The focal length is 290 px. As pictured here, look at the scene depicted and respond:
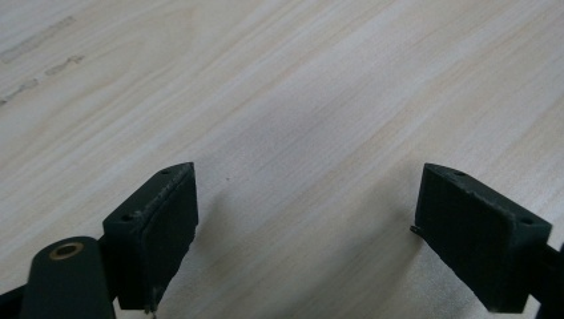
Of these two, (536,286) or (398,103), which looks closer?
(536,286)

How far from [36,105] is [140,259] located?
0.382ft

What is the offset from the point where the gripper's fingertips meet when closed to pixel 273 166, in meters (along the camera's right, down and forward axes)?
(-0.013, -0.005, 0.002)

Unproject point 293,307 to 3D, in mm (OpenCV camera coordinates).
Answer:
(4, 51, 99)

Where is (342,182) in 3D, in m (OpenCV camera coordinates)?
(0.023, 0.009, 0.112)

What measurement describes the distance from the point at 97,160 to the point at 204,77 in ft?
0.188

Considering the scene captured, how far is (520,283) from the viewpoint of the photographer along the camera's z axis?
62 mm

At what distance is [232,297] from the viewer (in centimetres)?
10.0

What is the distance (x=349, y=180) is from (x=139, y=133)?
0.090 metres

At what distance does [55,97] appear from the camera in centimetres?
13.1

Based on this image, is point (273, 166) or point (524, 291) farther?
point (273, 166)

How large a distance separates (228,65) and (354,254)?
0.320ft

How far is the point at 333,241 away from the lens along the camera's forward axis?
0.345 ft

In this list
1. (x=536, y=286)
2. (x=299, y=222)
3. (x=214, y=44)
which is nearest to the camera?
(x=536, y=286)

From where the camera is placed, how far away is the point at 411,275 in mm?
100

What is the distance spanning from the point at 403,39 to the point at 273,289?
0.402 feet

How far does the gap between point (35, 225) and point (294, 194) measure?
10.2 cm

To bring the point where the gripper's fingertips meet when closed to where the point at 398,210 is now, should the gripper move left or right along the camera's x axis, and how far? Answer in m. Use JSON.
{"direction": "right", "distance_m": 0.034}

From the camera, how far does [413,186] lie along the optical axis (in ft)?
0.363

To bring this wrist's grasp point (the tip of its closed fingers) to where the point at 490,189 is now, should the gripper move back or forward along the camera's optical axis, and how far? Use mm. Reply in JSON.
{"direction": "back", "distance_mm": 41}

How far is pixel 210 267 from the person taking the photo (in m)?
0.104

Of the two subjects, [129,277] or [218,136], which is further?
[218,136]

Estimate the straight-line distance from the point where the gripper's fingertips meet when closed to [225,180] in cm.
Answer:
3.2

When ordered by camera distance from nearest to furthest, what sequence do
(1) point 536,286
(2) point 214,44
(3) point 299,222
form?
(1) point 536,286 → (3) point 299,222 → (2) point 214,44

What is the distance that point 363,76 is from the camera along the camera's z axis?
0.420 feet

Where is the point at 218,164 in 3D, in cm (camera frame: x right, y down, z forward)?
(-2.6, 0.2, 11.7)

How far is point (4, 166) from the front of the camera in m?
0.120
